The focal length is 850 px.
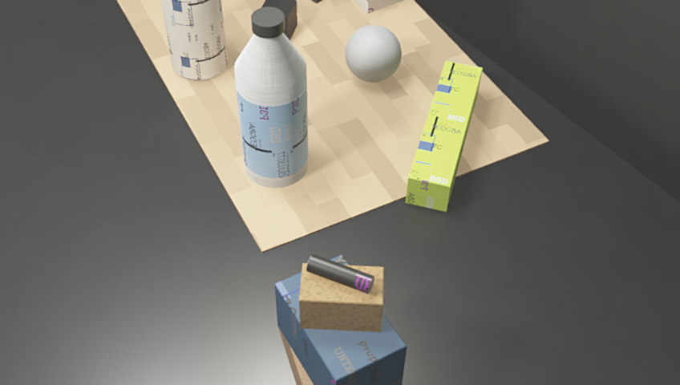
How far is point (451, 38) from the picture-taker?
1.061 m

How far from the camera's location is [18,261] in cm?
82.0

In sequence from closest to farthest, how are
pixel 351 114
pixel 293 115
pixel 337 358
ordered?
pixel 337 358 < pixel 293 115 < pixel 351 114

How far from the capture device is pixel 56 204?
86.9 centimetres

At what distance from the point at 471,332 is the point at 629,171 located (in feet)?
0.918

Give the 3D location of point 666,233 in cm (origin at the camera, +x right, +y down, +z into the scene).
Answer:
(32.8, 4.1, 85.5)

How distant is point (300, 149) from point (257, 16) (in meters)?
0.153

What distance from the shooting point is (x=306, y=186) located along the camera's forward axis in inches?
34.94

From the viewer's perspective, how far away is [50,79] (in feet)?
3.276

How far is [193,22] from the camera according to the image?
93.2 centimetres

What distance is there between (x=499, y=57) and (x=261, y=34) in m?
0.819

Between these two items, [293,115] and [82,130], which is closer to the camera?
[293,115]

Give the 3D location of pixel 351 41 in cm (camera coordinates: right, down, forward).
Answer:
(1.3, -17.1, 96.7)

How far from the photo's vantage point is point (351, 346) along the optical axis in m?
0.646

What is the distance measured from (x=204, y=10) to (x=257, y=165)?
191 millimetres

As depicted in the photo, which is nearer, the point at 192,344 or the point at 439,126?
the point at 192,344

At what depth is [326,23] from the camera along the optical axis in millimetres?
1075
